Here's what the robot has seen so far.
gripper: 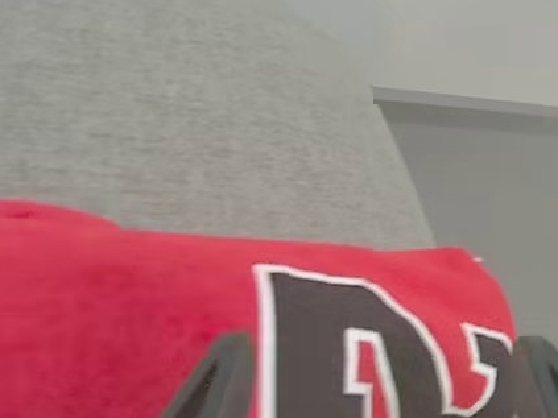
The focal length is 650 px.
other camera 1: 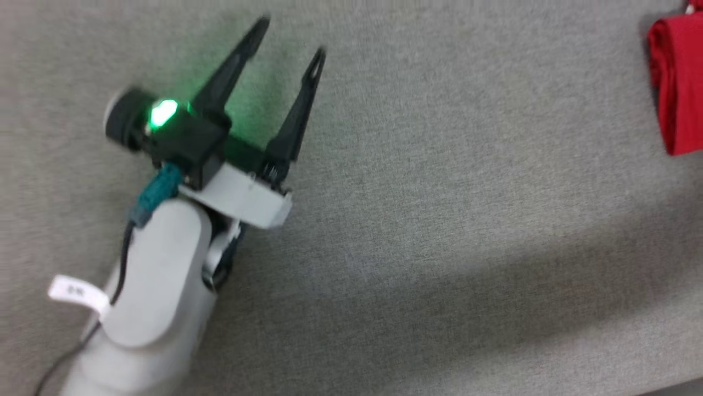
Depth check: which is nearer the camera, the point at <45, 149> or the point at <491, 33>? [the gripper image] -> point at <45, 149>
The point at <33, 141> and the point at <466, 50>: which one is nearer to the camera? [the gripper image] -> point at <33, 141>
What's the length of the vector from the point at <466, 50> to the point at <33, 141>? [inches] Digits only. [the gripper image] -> 23.4
